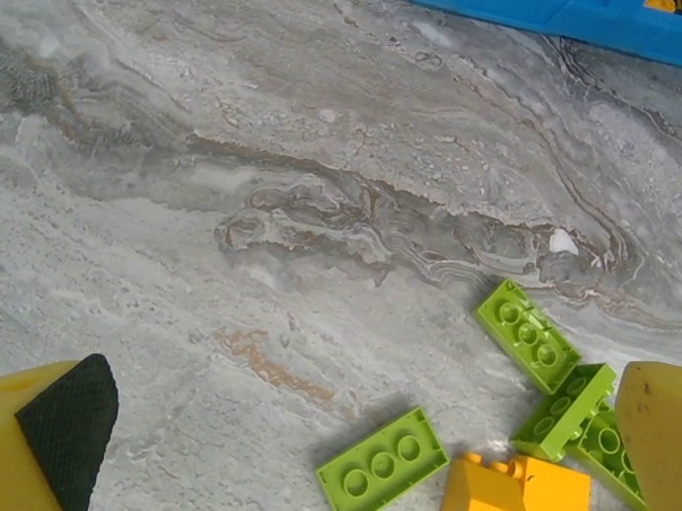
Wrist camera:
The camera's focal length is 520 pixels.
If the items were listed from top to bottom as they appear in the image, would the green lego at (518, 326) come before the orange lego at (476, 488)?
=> yes
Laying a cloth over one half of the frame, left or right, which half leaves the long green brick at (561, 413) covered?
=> right
